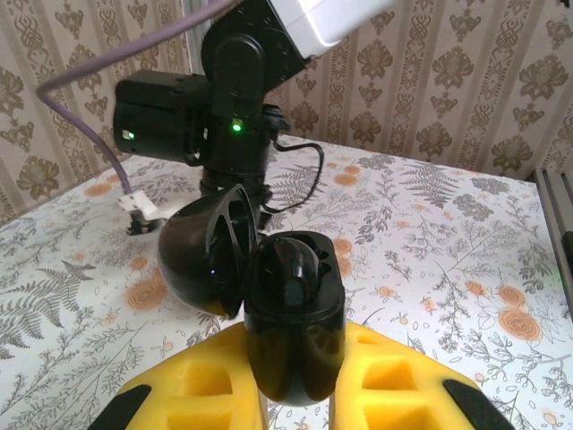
The distance between the camera and the spot at <329, 348> comes out to 6.3cm.
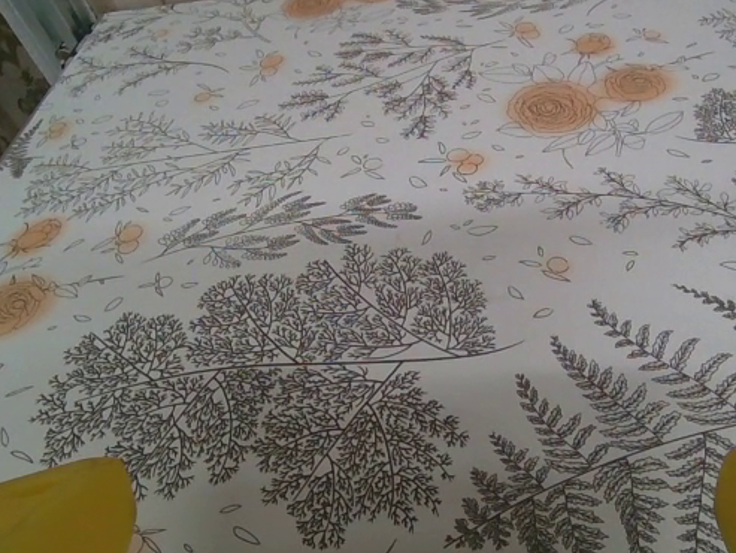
The distance between the camera and the spot at <244, 404> comes out to 19.1cm.
